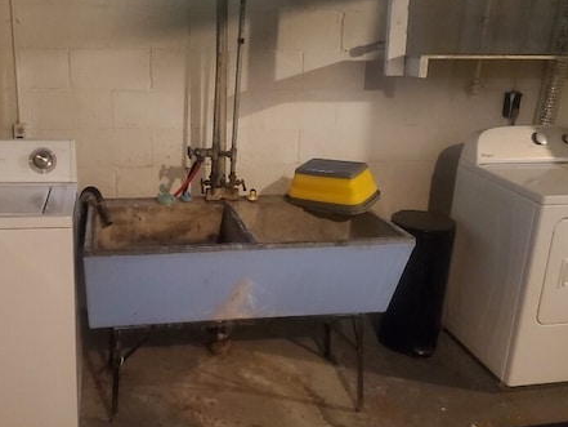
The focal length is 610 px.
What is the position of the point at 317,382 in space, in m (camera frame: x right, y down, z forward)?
(0.14, 0.69, 2.53)

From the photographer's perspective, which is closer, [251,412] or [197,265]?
[197,265]

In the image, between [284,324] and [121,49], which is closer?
[121,49]

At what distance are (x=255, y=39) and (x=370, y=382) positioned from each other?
1516 millimetres

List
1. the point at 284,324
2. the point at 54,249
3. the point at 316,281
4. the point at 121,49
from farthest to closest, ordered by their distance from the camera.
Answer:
the point at 284,324 > the point at 121,49 > the point at 316,281 > the point at 54,249

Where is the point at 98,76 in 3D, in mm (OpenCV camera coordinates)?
(-772, -569, 2498)

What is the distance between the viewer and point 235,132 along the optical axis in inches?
102

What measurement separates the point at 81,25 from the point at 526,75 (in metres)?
2.04

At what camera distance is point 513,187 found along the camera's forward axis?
242 cm

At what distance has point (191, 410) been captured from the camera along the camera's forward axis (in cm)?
229

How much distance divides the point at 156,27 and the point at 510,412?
2073 millimetres

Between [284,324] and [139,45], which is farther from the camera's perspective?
[284,324]

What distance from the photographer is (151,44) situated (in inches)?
99.1

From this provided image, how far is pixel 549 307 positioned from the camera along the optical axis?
2.42 metres

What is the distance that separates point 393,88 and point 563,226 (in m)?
0.97

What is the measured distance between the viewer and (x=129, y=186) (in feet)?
8.71

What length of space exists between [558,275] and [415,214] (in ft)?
2.15

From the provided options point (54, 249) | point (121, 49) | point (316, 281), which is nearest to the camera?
point (54, 249)

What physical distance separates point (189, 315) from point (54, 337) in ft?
1.47

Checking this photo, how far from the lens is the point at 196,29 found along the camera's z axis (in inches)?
100.0

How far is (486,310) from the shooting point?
263 cm

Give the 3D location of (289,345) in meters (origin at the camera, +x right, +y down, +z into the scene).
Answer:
(0.02, 0.60, 2.80)

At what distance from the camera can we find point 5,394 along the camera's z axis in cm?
189
